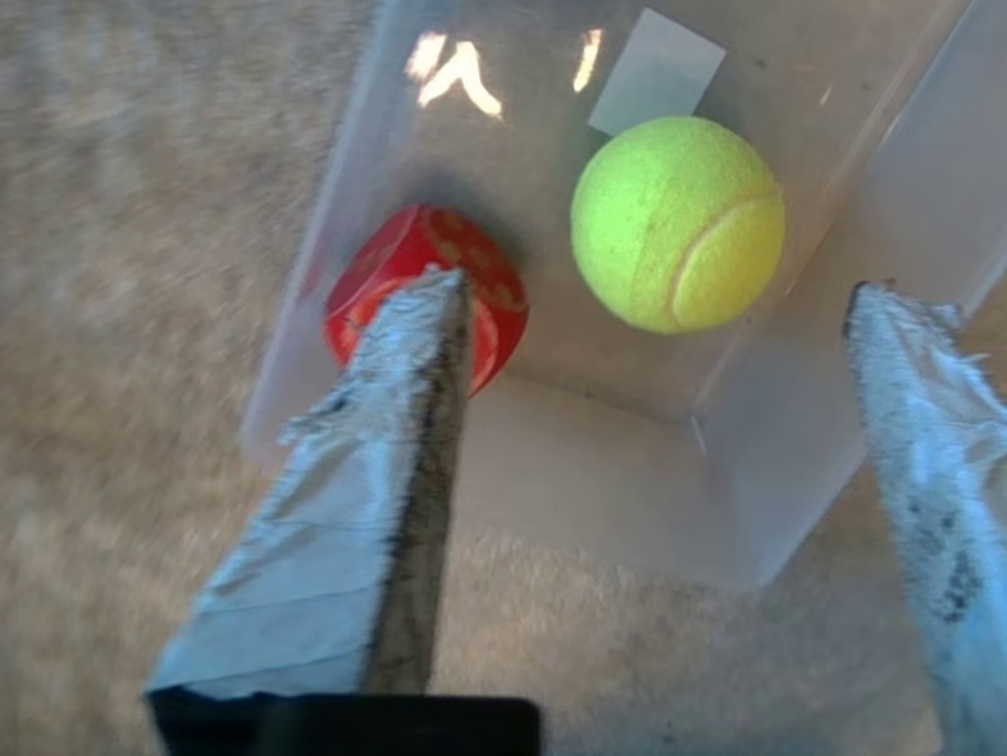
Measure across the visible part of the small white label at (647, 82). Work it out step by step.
True size ≈ 3.1 cm
Endpoints: (614, 65), (697, 108)
Size in the image = sqrt((697 - 614)^2 + (108 - 65)^2) = 93 px
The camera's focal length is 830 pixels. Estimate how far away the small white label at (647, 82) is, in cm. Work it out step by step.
Depth = focal length * true size / size in the image = 830 * 3.1 / 93 = 27.7 cm
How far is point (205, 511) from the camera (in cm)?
33.9
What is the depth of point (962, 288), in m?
0.24
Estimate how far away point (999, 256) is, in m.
0.23
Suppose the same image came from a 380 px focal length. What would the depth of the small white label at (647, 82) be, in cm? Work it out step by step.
Depth = focal length * true size / size in the image = 380 * 3.1 / 93 = 12.7 cm
